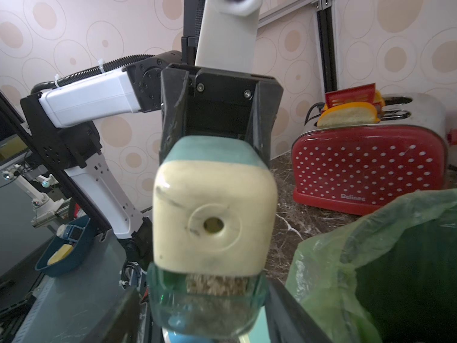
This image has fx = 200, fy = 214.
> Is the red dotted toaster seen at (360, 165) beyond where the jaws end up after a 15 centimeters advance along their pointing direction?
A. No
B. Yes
B.
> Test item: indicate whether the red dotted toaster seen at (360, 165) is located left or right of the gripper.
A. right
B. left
A.
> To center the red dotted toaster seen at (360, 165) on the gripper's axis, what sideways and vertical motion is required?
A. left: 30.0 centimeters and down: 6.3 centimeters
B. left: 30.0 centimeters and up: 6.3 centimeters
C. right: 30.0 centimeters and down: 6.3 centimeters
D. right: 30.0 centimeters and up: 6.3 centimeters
C.
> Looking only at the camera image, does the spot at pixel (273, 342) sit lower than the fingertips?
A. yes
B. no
A.
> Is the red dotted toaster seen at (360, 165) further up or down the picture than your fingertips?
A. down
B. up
B.
